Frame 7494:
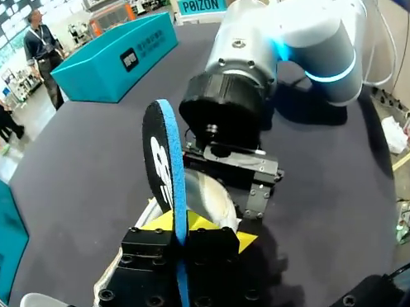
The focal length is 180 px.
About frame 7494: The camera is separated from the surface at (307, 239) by 6.8 inches.
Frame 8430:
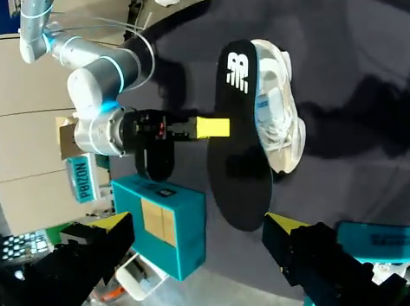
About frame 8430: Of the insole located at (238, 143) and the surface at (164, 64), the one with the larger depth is the surface at (164, 64).
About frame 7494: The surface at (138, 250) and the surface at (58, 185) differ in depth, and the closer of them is the surface at (138, 250).
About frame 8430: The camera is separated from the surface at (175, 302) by 92.3 inches.
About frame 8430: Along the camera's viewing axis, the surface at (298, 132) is 13.2 inches out.
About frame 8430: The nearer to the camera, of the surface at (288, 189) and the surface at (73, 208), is the surface at (288, 189).
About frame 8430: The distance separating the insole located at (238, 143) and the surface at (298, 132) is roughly 7.4 inches.
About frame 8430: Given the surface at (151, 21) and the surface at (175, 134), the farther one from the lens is the surface at (151, 21).
